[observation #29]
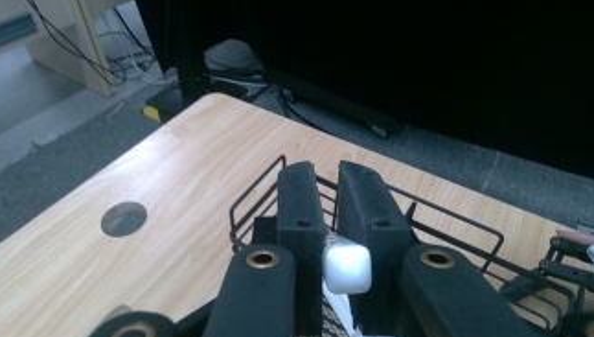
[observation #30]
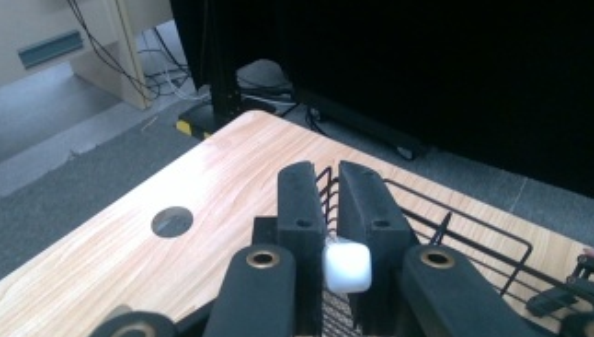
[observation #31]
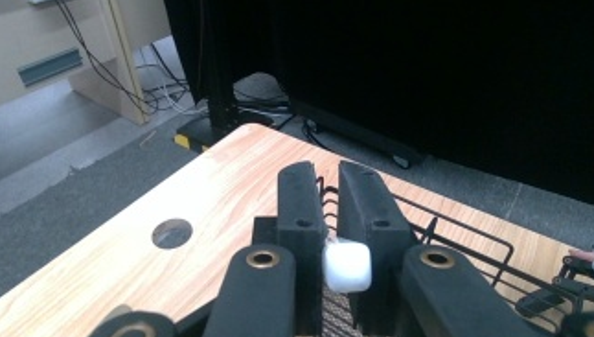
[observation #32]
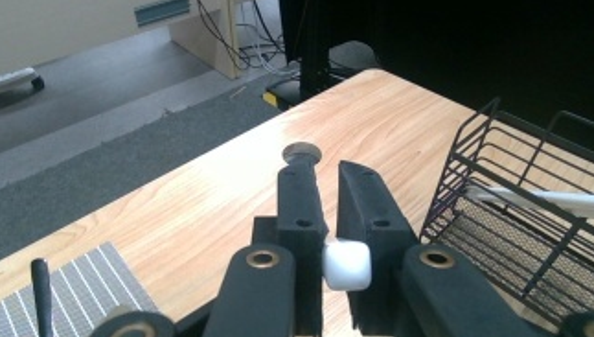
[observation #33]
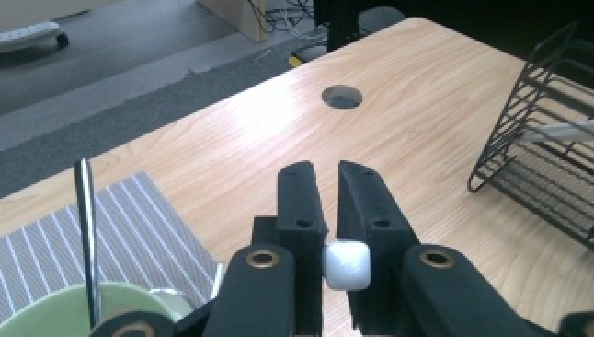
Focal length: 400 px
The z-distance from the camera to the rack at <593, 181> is 0.38 meters.
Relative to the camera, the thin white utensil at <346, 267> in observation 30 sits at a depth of 0.08 meters.
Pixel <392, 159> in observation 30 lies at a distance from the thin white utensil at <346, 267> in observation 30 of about 1.48 meters.
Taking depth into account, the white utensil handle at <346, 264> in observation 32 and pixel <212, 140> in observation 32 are 1.45 meters apart.
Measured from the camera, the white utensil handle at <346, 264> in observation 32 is 0.08 meters away.
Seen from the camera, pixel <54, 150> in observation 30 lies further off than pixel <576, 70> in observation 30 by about 0.52 meters.
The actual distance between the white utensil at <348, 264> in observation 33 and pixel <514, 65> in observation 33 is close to 0.57 meters.
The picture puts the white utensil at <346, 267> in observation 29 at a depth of 0.08 meters.
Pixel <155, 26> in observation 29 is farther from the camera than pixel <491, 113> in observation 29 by 0.20 meters.
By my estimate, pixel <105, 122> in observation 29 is 1.54 meters from the camera.
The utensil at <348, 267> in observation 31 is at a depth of 0.08 meters.
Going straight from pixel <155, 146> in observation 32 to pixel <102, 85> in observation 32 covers 0.56 meters.
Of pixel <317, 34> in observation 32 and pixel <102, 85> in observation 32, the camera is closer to pixel <317, 34> in observation 32.
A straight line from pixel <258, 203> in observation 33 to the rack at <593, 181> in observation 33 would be 0.32 meters long.
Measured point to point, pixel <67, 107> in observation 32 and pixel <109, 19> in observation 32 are 0.51 meters apart.
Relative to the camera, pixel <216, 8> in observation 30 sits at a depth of 1.37 meters.
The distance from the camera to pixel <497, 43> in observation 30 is 1.08 meters.
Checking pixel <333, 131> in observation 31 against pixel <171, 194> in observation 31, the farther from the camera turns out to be pixel <333, 131> in observation 31.
